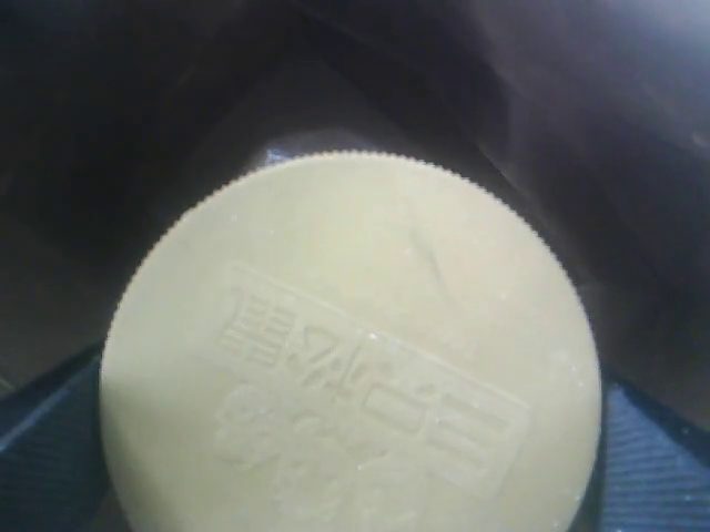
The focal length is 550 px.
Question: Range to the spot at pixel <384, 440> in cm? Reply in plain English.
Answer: From where the picture was taken, the spot at pixel <384, 440> is about 7.9 cm away.

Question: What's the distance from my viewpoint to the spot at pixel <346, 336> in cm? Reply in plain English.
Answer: From the lens, the spot at pixel <346, 336> is about 8.0 cm away.

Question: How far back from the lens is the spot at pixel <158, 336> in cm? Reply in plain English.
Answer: The spot at pixel <158, 336> lies at roughly 8.0 cm from the camera.

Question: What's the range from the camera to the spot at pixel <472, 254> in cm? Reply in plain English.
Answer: The depth of the spot at pixel <472, 254> is 8.1 cm.

